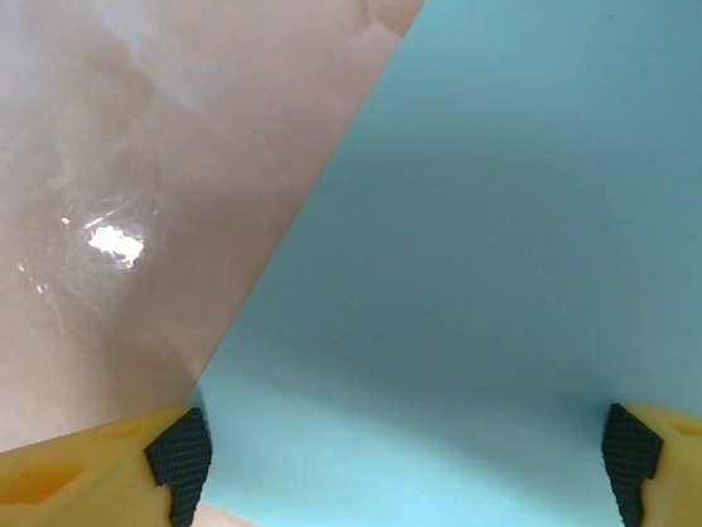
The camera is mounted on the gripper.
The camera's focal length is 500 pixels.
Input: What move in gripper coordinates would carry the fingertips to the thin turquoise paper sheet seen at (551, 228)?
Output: right by 0.024 meters, up by 0.038 meters and forward by 0.007 meters
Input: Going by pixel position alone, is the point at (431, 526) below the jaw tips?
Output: yes
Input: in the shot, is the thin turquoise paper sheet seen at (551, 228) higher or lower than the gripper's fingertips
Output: higher
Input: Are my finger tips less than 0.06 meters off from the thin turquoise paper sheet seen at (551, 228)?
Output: yes
